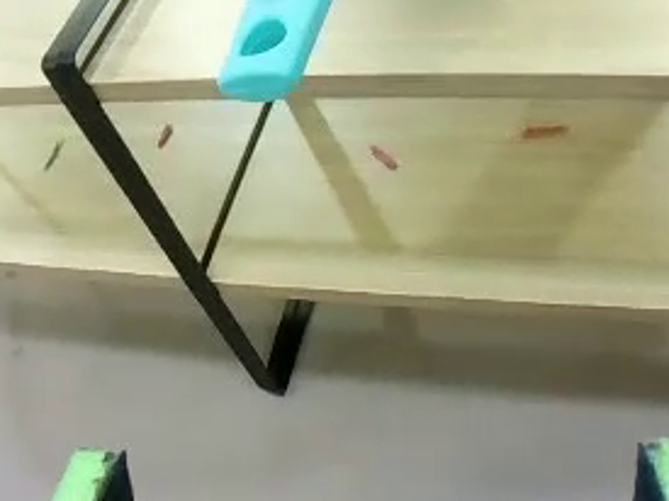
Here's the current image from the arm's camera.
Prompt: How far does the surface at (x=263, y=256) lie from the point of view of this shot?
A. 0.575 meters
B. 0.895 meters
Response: A

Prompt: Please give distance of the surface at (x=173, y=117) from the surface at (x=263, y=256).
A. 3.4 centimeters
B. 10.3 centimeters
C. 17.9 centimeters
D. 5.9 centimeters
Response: C

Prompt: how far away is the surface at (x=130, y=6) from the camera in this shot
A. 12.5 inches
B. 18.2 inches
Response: B

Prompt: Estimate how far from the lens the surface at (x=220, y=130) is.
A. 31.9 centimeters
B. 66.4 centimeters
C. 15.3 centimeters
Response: B

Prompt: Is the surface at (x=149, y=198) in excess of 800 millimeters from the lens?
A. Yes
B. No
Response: B

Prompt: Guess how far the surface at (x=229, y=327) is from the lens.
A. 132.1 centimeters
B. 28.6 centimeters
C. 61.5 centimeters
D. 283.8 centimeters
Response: C

